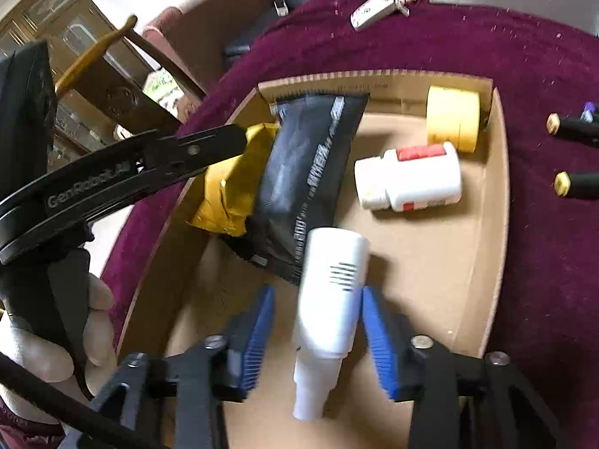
open gripper how much for the white spray bottle? A rough figure will do.

28 millimeters

How far off is the red label from whoever took this picture? A rough figure will do.

125 millimeters

If you measured from the camera, would the yellow packet or the white spray bottle be closer?

the white spray bottle

Depth of the yellow tape roll from the viewer? A rough figure will do.

129 millimeters

